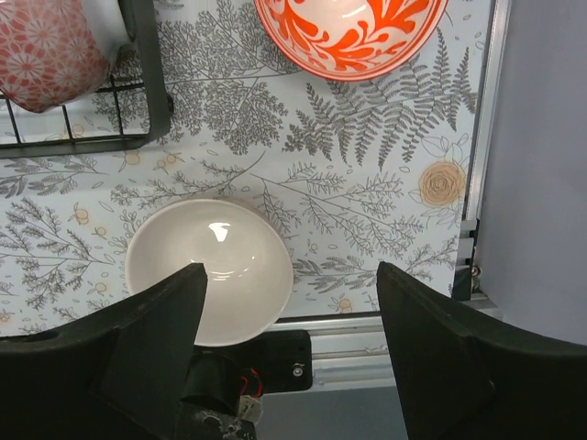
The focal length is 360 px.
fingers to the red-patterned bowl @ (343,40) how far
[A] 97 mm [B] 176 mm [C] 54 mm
B

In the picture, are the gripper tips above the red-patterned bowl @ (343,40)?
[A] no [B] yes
A

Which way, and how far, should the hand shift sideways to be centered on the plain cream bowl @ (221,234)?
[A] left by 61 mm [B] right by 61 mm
A

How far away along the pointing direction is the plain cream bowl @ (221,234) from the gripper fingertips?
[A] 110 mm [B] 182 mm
A

